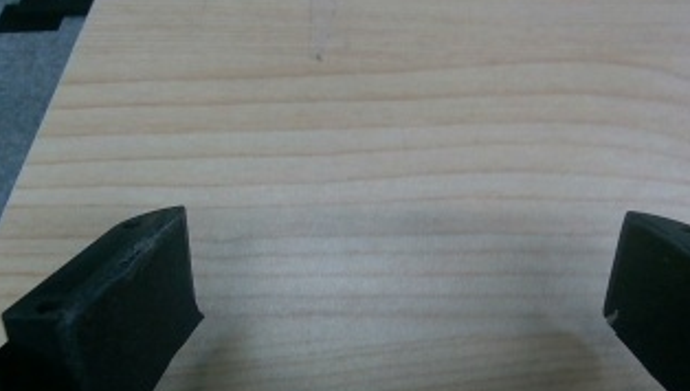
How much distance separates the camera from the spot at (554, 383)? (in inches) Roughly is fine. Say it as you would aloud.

four inches

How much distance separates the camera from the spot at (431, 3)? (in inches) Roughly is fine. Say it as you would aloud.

six inches

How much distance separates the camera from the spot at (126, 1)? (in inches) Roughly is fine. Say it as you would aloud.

seven inches

